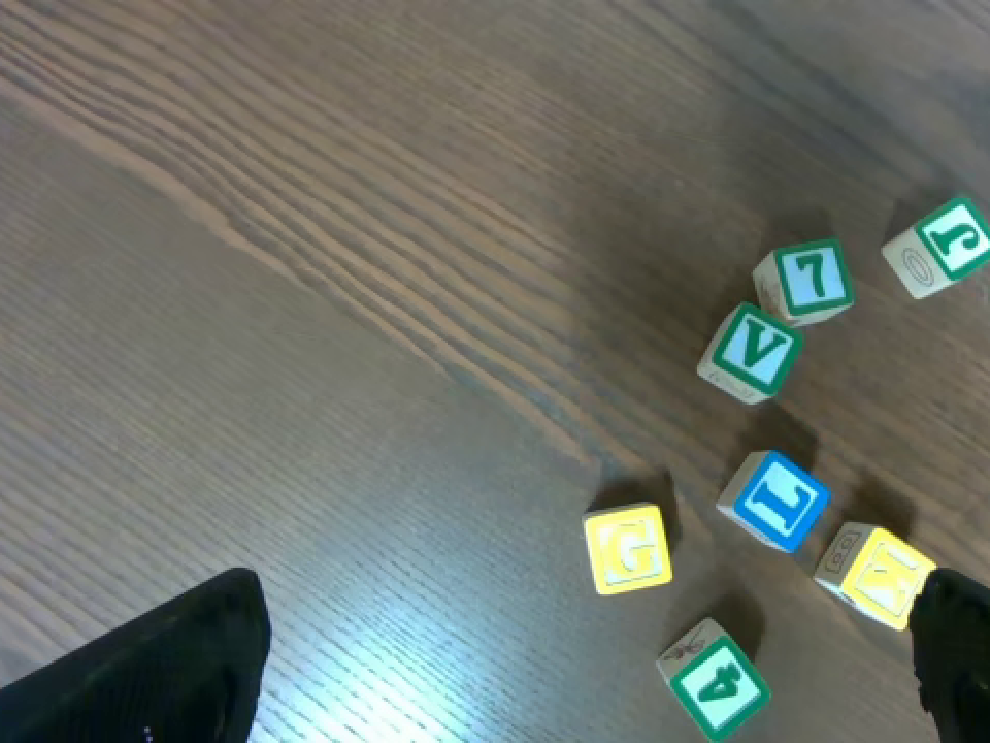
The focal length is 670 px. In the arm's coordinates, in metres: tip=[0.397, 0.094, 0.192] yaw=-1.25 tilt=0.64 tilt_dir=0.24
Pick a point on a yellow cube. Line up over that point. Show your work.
Yellow cube: at (623, 529)
Where the gripper would land: (553, 530)
Gap right in the image: about 0.027 m
Gap up in the image: about 0.003 m
Image right, in the arm's axes = (cos(yaw), sin(yaw)) = (cos(-1.25), sin(-1.25)) = (0.315, -0.949)
Image up, in the arm's axes = (-sin(yaw), cos(yaw)) = (0.949, 0.315)
Move = gap right * image right + gap up * image up = 0.027 * (0.315, -0.949) + 0.003 * (0.949, 0.315) = (0.011, -0.025) m
Target = tip + move = (0.397, 0.094) + (0.011, -0.025) = (0.408, 0.069) m
Distance to move = sqrt(0.011^2 + (-0.025)^2) = 0.027 m
Already lined up (within 0.02 m)? 0.027 >= 0.02, so no
